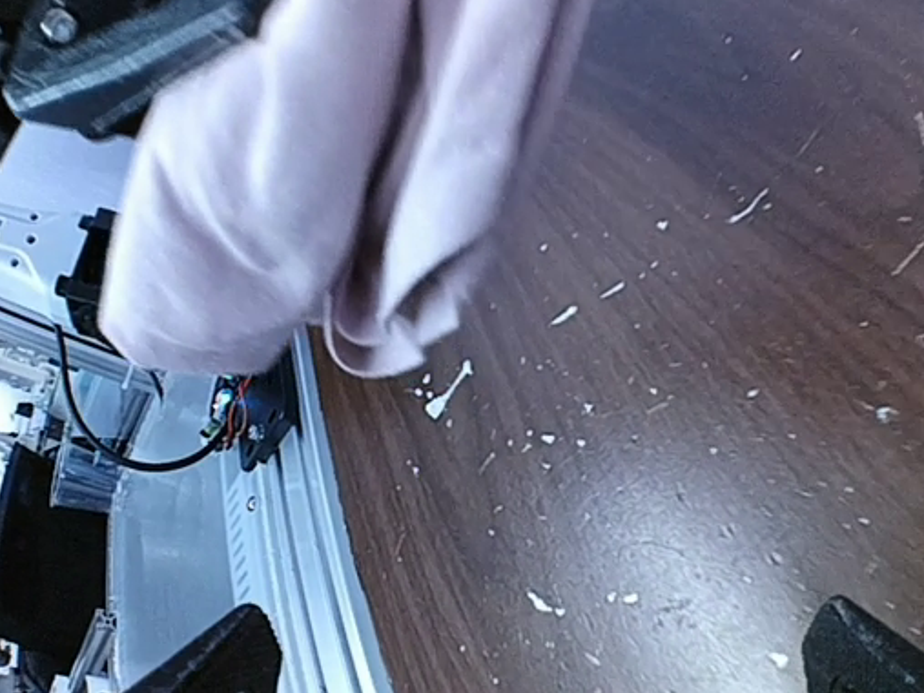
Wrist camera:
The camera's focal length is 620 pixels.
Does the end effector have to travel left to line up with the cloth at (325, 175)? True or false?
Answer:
true
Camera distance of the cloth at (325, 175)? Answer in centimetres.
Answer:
7.9
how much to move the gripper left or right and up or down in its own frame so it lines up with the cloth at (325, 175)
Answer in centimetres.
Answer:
left: 3.0, up: 7.3
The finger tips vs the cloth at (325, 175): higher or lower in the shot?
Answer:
lower
